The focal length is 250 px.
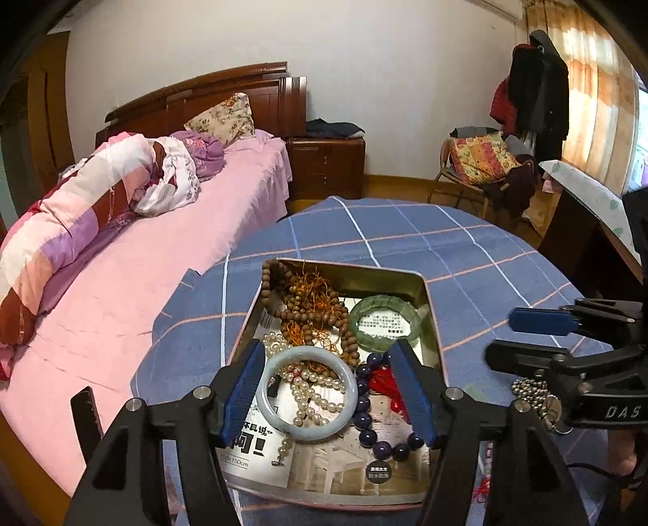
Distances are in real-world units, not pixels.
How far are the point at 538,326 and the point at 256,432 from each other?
0.218 meters

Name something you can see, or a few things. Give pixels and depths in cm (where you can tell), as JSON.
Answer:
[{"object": "metal tin", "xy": [357, 272], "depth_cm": 23.9}, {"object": "silver ball chain", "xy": [531, 388]}, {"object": "pink bed", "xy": [121, 275], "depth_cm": 48.9}, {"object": "nightstand", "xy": [328, 166], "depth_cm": 159.8}, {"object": "green bracelet", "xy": [385, 321]}, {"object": "dark purple bead bracelet", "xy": [366, 421]}]

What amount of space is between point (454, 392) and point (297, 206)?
1732mm

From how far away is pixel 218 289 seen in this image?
0.259 m

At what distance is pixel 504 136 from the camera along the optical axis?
1104 mm

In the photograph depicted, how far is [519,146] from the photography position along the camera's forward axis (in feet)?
3.372

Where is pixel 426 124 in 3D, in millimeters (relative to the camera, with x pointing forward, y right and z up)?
(1722, 865, 1335)

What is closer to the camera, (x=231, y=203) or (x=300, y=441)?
(x=300, y=441)

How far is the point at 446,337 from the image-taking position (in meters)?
0.229

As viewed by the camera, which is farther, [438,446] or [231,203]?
[231,203]

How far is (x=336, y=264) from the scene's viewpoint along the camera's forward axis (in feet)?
0.773

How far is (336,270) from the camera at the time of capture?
9.43 inches

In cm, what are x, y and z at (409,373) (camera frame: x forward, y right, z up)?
(9.1, 3.3, -3.7)

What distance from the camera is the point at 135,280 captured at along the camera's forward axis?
0.479 meters

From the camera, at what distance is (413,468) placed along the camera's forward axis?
13.3 cm

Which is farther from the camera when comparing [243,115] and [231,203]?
[243,115]

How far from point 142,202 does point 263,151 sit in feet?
2.729

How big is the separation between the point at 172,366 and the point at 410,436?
21.2 cm
